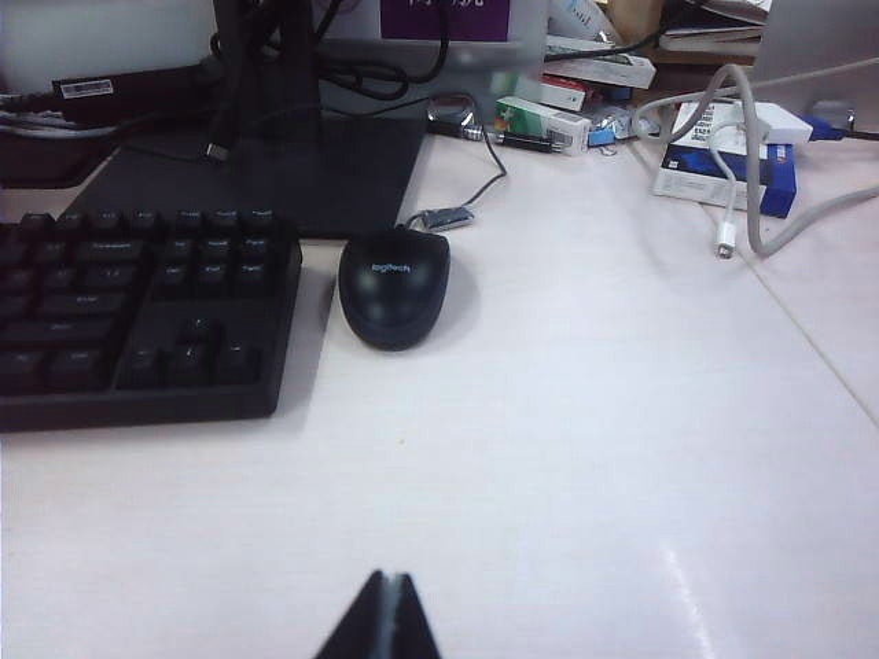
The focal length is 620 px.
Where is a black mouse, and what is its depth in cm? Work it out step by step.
Location: (392, 271)
Opposite edges: (338, 277), (442, 298)
Apparent size = √((442 − 338)² + (298 − 277)²) = 106 px
True size ≈ 5.7 cm
Distance from the camera = focal length × true size / apparent size = 620 × 5.7 / 106 = 33.3 cm
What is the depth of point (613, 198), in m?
0.48
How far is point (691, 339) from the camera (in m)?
0.34
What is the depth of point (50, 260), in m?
0.32
